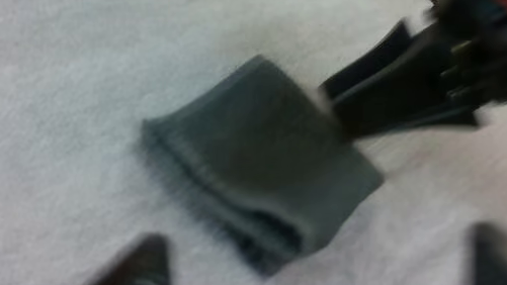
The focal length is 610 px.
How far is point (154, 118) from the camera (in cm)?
43.3
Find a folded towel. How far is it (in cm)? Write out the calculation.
Position in the image: (268, 165)
Edges: (198, 98), (332, 238)
Span in pixels = sqrt((332 - 198)**2 + (238 - 98)**2) = 194 px
Real span ~ 13.9 cm
Depth = focal length * real span / span in pixels = 610 * 13.9 / 194 = 43.7 cm
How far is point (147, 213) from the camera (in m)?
0.387
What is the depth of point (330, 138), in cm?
48.2
